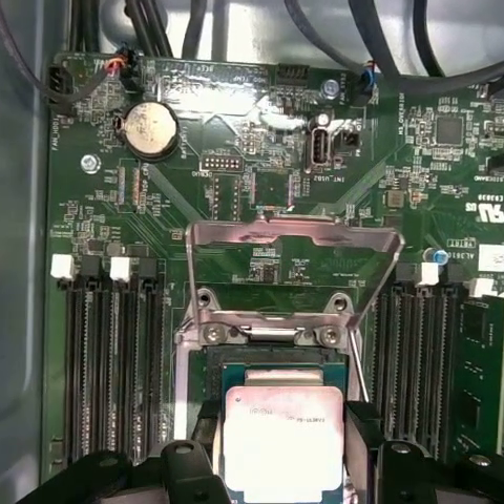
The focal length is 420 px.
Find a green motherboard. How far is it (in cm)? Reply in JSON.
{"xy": [239, 189], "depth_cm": 17.0}
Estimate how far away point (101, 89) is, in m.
0.165
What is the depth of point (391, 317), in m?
0.173
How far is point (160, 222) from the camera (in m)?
0.168
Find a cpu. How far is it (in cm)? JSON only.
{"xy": [286, 441], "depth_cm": 14.8}
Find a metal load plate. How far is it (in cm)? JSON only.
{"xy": [292, 231], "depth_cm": 17.2}
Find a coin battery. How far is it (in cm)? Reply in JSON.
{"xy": [150, 129], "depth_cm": 16.1}
